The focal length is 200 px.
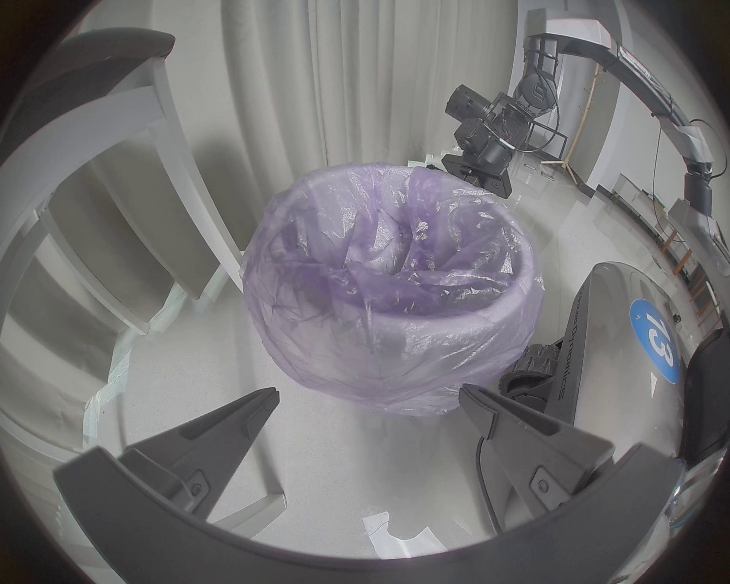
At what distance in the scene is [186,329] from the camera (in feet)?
1.161

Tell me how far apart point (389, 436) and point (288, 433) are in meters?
0.151

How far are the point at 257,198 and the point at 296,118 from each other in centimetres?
19.9

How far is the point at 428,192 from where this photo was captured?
0.648 feet

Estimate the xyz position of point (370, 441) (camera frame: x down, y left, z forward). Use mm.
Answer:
(216, -10, 243)

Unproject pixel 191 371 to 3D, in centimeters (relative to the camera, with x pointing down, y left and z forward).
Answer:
(15.8, 34.2, 29.3)

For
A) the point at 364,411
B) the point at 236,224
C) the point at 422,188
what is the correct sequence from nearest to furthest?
the point at 422,188
the point at 364,411
the point at 236,224

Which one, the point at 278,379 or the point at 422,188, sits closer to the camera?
the point at 422,188

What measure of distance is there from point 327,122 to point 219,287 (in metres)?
0.496

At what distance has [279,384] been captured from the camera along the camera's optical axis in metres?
0.296

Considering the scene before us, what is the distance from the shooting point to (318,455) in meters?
0.228

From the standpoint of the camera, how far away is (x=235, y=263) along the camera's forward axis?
22.6 cm

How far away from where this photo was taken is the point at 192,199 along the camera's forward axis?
147 mm

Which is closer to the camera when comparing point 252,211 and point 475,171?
point 475,171

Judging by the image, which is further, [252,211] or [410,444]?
[252,211]

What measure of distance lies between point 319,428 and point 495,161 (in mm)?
446

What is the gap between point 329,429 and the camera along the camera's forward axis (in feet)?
0.830

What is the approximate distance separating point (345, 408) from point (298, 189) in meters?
0.304

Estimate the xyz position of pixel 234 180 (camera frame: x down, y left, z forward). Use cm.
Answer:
(-22.0, 25.5, 31.2)

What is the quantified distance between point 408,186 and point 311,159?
0.317 meters

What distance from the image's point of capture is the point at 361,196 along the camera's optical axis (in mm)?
221

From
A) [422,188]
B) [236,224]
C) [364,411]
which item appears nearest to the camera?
[422,188]

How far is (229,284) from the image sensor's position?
444mm
